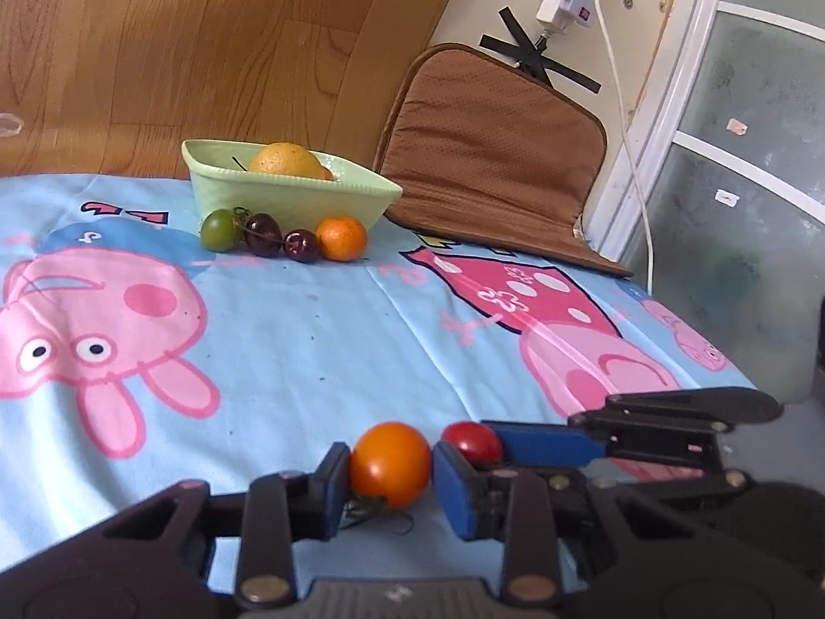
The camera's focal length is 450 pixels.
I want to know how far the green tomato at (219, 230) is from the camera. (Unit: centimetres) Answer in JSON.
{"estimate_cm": 27.8}
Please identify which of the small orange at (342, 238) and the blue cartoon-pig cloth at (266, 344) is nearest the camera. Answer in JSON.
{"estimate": "blue cartoon-pig cloth"}
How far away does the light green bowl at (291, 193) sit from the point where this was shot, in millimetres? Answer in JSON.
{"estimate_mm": 299}
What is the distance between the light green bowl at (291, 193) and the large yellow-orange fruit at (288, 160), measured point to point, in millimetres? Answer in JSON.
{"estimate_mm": 64}
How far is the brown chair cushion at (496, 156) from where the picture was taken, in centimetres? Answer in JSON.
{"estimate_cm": 58.4}
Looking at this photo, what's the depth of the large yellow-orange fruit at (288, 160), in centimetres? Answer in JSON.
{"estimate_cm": 34.2}
